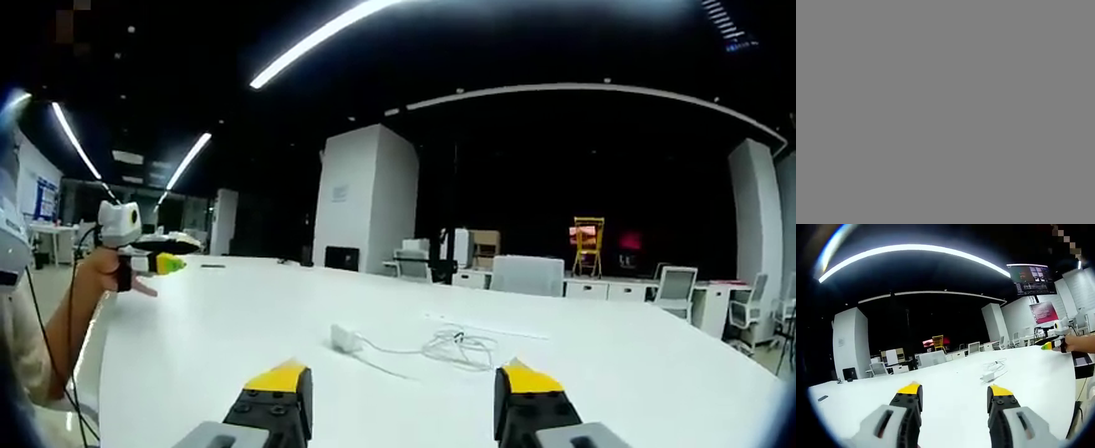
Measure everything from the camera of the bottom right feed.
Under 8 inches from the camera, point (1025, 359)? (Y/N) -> N.
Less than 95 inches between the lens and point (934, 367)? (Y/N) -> Y.
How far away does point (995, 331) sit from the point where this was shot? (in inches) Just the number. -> 165.4
